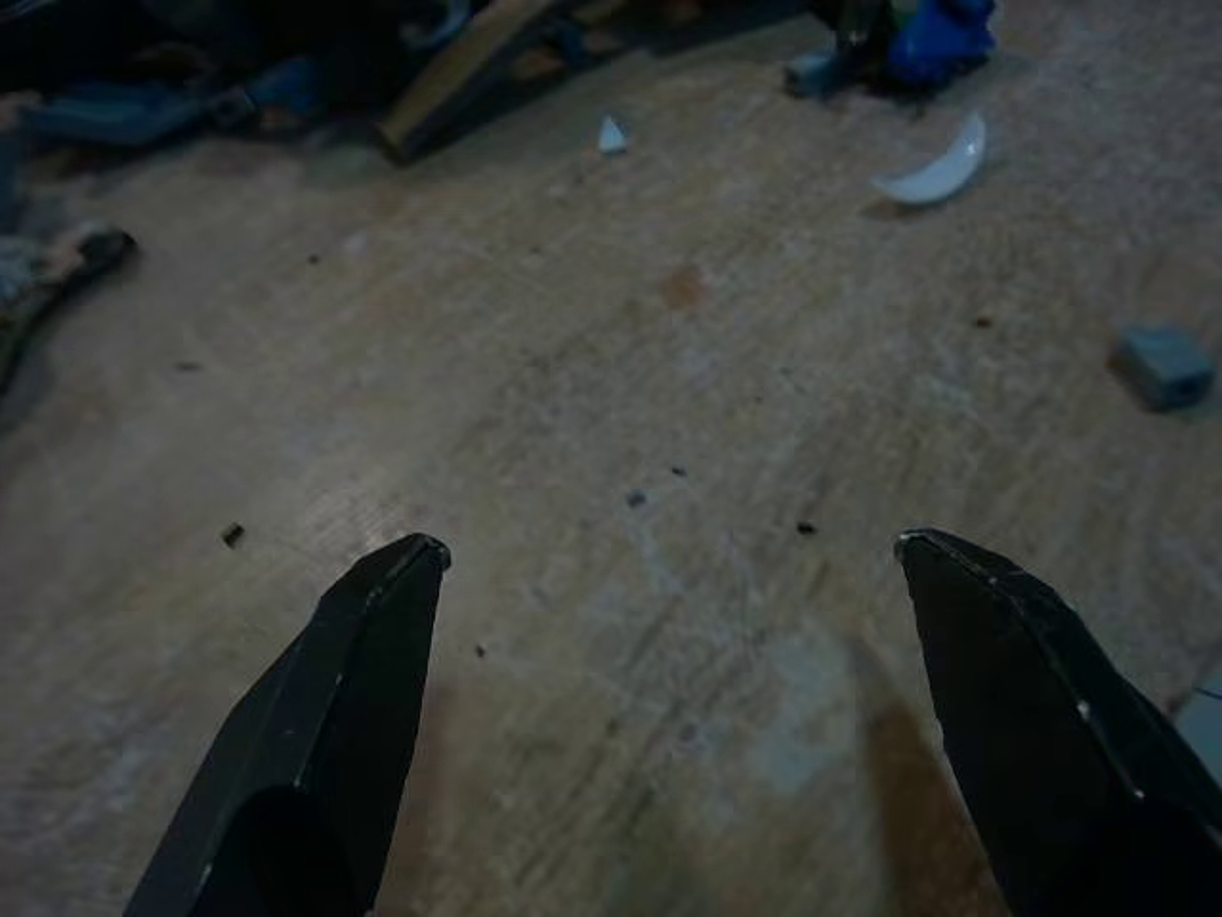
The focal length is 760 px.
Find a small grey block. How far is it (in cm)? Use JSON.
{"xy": [1163, 363], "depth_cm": 14.7}
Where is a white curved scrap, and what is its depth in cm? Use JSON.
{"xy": [934, 170], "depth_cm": 19.9}
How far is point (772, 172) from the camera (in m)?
0.215
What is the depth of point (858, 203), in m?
0.200
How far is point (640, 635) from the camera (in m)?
0.140
